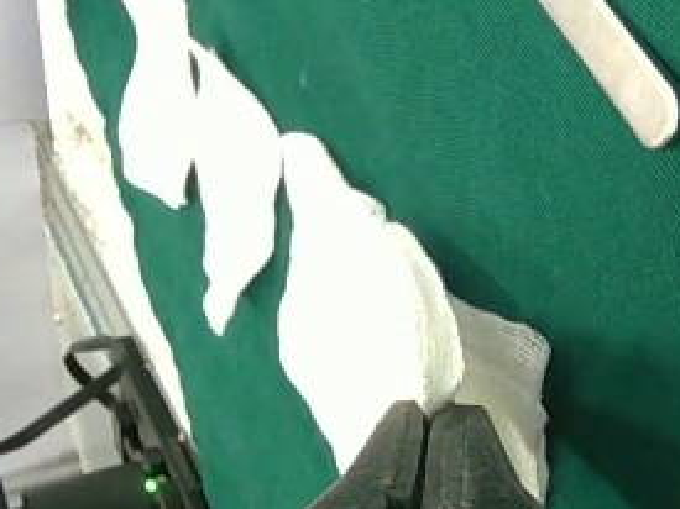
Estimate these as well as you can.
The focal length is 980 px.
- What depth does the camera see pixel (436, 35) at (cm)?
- Pixel (436, 35) has a depth from the camera of 16cm.
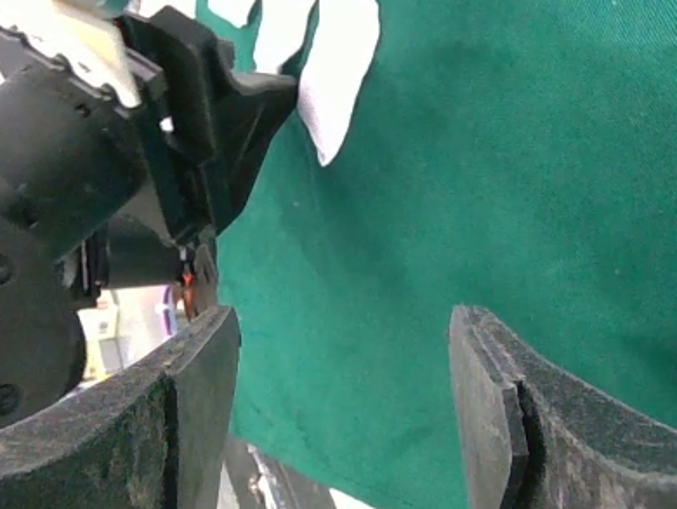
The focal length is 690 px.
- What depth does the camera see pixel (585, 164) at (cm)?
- Pixel (585, 164) has a depth from the camera of 17cm.
